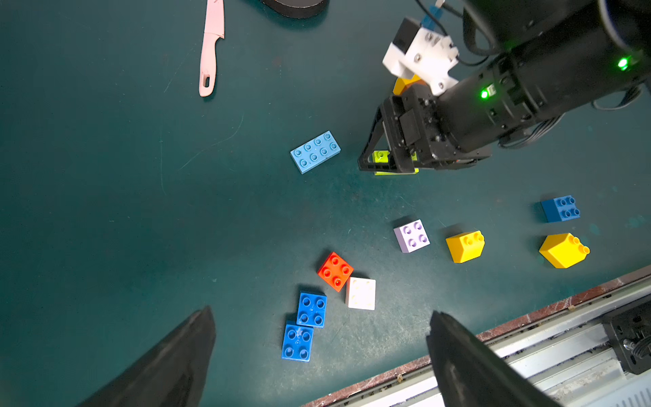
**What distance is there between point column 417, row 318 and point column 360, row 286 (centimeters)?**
8.7

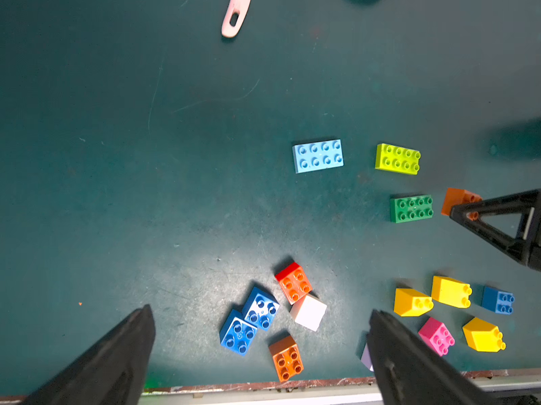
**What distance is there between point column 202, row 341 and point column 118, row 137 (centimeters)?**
23.0

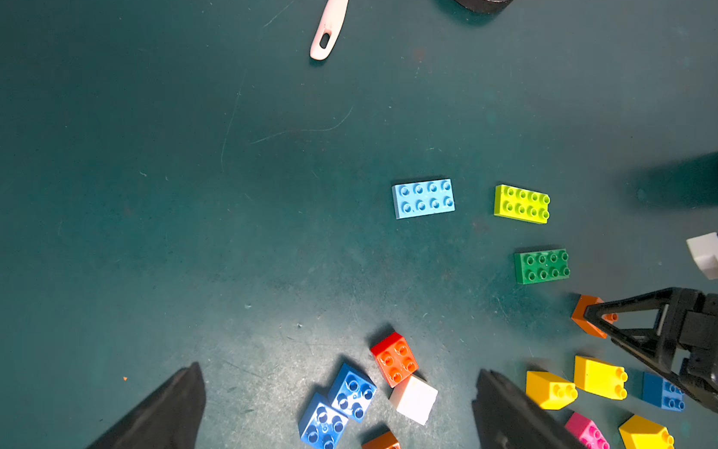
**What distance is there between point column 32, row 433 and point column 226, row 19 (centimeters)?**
35.4

